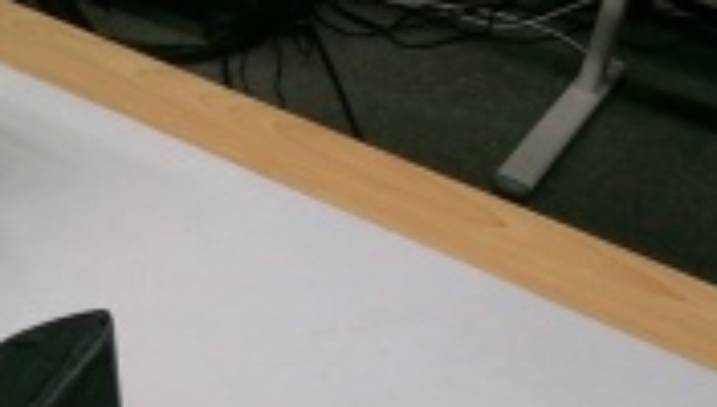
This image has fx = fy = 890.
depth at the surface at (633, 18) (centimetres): 206
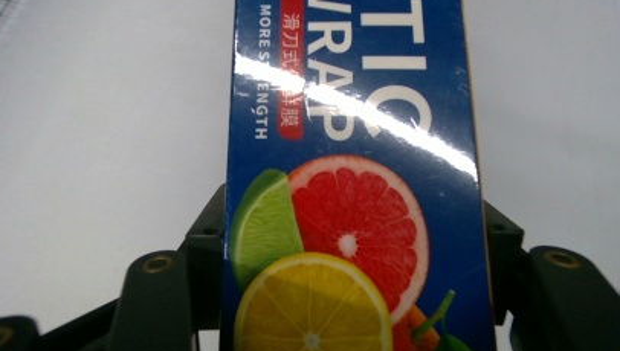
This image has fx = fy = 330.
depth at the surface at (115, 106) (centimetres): 23
